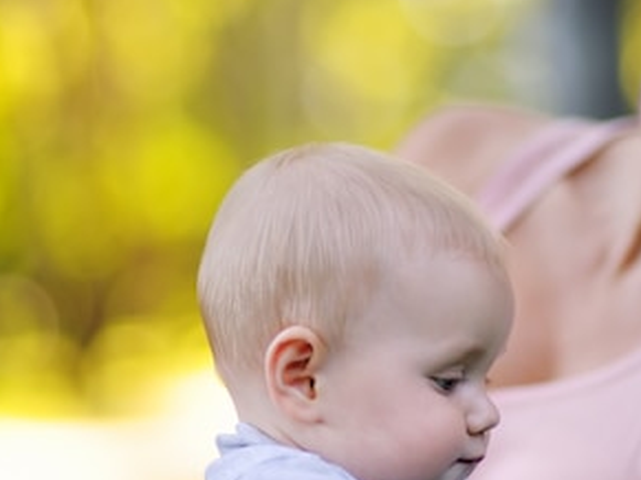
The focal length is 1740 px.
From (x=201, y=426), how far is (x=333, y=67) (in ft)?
87.3

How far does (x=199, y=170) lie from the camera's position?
74.6ft

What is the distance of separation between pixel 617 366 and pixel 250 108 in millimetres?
28929

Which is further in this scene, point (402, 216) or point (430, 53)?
point (430, 53)

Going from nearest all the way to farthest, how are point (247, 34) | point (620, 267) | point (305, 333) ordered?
point (305, 333)
point (620, 267)
point (247, 34)

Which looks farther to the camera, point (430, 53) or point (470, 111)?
point (430, 53)

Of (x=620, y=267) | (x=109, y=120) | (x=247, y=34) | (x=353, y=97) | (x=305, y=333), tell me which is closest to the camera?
(x=305, y=333)

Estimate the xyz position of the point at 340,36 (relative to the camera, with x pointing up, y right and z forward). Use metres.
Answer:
(4.64, 0.46, 39.98)

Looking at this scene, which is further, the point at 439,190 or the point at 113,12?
the point at 113,12

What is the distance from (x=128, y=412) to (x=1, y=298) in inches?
176

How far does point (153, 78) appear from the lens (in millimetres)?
20418

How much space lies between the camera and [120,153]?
17.5m

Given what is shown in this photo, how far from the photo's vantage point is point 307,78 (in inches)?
1477

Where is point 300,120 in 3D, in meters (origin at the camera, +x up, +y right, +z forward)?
(2.46, -0.40, 36.00)

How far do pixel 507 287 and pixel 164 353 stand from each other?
19.0m

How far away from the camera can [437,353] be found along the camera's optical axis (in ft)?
5.32

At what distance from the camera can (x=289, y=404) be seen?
1.64 metres

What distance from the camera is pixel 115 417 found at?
1525 centimetres

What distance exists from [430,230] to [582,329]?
1.10 meters

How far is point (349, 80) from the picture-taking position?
41.5 m

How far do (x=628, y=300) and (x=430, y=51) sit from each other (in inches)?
1692

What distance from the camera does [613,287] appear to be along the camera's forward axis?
2.71 meters

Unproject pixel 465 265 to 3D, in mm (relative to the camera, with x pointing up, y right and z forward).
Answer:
(-24, 136, 1630)
